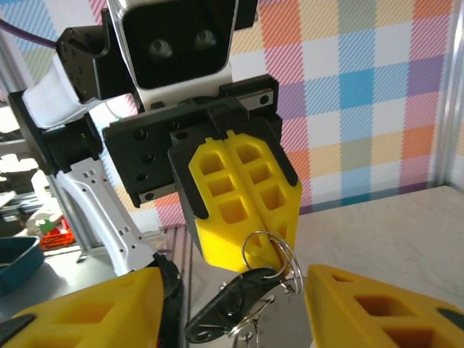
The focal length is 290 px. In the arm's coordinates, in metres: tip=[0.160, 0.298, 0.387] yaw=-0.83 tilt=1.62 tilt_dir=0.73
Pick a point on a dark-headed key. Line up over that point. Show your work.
Dark-headed key: at (231, 299)
Going straight down, the gripper lands at: (239, 314)
Offset right in the picture ≈ -0.002 m
Offset up in the picture ≈ 0.004 m
Picture right, in the arm's axes = (cos(yaw), sin(yaw)) = (cos(-0.83), sin(-0.83)) = (0.675, -0.738)
Picture up, in the arm's axes = (-sin(yaw), cos(yaw)) = (0.738, 0.675)
Move = offset right * picture right + offset up * picture up = -0.002 * (0.675, -0.738) + 0.004 * (0.738, 0.675) = (0.002, 0.004) m
New position = tip + move = (0.160, 0.298) + (0.002, 0.004) = (0.162, 0.302) m
Distance to move = sqrt(0.002^2 + 0.004^2) = 0.004 m
Already lined up (within 0.02 m)? 0.004 < 0.02, so yes
